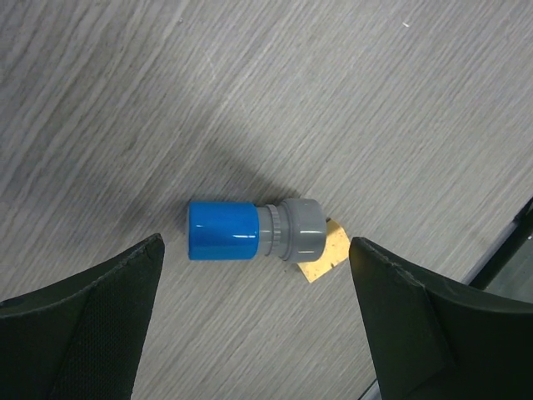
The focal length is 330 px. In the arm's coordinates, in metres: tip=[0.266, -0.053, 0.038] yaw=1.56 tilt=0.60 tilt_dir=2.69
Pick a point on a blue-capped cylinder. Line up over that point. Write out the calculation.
Blue-capped cylinder: pixel (223, 231)
Going straight down, the gripper lands at: (259, 241)
Error right in the picture ≈ -0.016 m
Error up in the picture ≈ 0.007 m
Picture right, in the arm's axes = (cos(yaw), sin(yaw)) = (cos(1.56), sin(1.56)) = (0.011, 1.000)
Picture up, in the arm's axes = (-sin(yaw), cos(yaw)) = (-1.000, 0.011)
Move = error right × picture right + error up × picture up = -0.016 × (0.011, 1.000) + 0.007 × (-1.000, 0.011) = (-0.007, -0.016) m
Goal = tip + move = (0.266, -0.053) + (-0.007, -0.016) = (0.259, -0.069) m
Distance to move = √((-0.007)² + (-0.016)²) = 0.017 m
Lined up before moving (within 0.02 m)? 0.017 < 0.02, so yes
